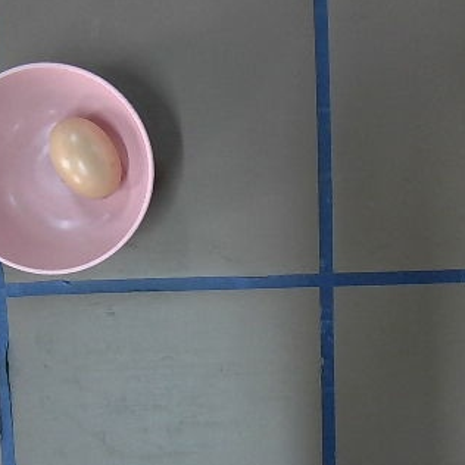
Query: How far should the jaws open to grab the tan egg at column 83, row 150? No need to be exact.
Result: Maybe 40 mm.
